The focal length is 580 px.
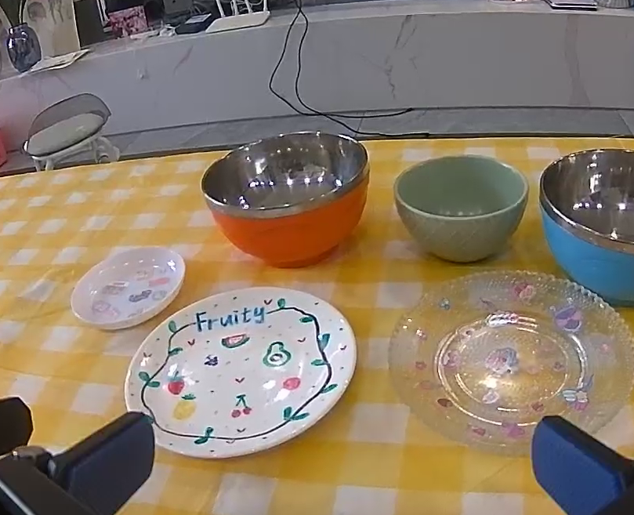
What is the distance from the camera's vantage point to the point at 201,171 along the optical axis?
2.057 feet

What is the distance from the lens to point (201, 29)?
1.817m

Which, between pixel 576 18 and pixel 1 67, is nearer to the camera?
pixel 576 18

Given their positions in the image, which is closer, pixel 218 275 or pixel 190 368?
pixel 190 368

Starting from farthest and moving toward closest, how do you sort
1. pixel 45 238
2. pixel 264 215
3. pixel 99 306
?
pixel 45 238
pixel 99 306
pixel 264 215

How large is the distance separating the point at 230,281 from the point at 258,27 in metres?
1.443

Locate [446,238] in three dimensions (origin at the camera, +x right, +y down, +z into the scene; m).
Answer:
(0.088, -0.013, 0.392)

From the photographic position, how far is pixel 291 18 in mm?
1719

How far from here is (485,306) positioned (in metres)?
0.373

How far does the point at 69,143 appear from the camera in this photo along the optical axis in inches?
60.32

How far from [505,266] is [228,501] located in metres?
0.253

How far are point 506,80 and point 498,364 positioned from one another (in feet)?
4.908

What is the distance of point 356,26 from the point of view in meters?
1.634

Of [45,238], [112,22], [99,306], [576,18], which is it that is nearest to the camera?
[99,306]

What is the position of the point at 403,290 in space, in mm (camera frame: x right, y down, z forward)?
(61, 23, 407)

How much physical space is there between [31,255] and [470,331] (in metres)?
0.424

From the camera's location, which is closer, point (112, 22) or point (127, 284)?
point (127, 284)

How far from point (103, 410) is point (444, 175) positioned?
0.997 ft

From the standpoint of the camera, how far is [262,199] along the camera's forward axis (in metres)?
0.466

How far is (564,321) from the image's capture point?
34.6 centimetres

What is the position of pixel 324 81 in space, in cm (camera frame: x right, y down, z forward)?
(1.8, -54.4, 175.6)

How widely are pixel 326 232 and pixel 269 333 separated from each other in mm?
83

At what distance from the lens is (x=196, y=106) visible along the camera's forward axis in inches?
74.15
